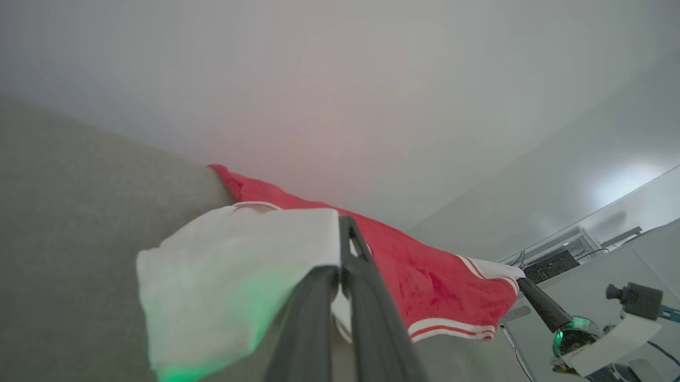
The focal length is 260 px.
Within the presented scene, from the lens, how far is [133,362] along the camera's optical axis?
13.6 cm

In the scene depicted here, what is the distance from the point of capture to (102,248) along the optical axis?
16.0cm

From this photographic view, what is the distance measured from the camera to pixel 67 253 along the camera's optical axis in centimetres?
14.6

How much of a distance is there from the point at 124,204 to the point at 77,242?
4.0cm

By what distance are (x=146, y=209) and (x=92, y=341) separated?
0.303 ft

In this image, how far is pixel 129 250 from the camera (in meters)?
0.17

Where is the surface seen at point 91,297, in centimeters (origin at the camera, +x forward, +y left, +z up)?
(14.1, 13.8, -6.4)

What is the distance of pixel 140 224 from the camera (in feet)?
0.61

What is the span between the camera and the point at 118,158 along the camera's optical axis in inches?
8.12

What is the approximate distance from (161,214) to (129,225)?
0.02 m

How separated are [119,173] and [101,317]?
0.11m

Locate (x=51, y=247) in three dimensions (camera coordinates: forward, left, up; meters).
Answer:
(0.143, 0.164, -0.036)

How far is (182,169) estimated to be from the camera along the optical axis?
0.799 feet

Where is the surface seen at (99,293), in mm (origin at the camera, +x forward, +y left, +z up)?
(145, 137, -62)

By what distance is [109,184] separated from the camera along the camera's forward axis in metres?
0.19

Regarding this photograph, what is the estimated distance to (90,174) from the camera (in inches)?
7.23
